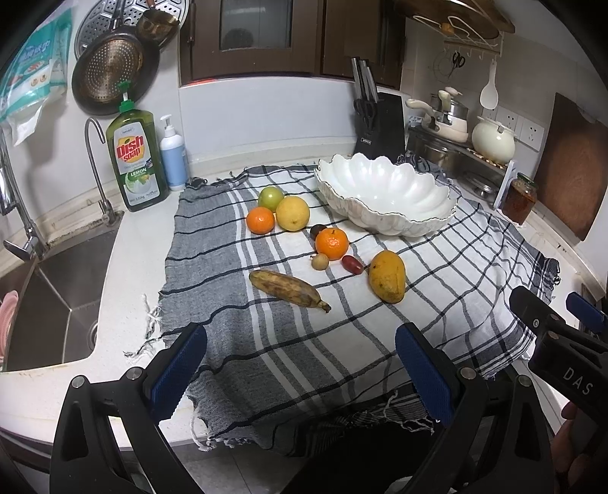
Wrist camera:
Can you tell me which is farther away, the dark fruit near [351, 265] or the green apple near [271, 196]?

The green apple.

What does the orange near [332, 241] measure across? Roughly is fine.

About 5 cm.

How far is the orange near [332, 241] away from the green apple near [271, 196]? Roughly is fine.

About 15 cm.

